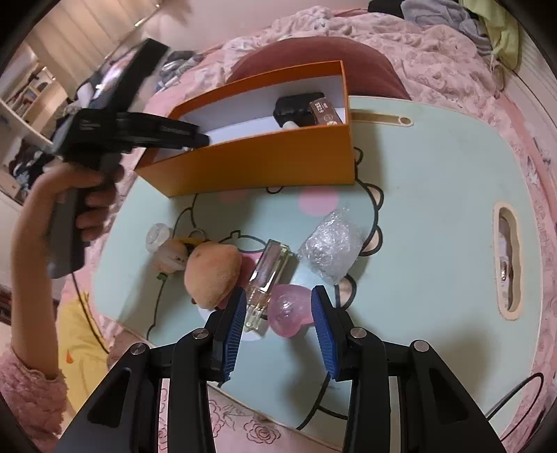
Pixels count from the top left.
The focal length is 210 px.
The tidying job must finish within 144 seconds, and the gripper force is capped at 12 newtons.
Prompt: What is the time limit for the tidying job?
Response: 144 seconds

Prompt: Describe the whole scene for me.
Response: A mint-green table with black curving lines stands on pink floral fabric, with an open orange box at its far side and several small items in front of it. The items include a brown rounded one, a pink round one, a patterned stick-like one and a crumpled grey one. Black gripper fingers reach in from the bottom, and a hand at the left holds another black device.

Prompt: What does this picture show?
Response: It shows small objects and an open orange box on a mint-green table, with black gripper fingers in the foreground and a person's hand holding a black device at the left.

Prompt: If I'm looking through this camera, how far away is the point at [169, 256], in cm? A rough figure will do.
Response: 18 cm

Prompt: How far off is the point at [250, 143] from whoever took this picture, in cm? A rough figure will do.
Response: 15 cm

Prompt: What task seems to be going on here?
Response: Small items seem to be getting picked up from the table and put in the orange box.

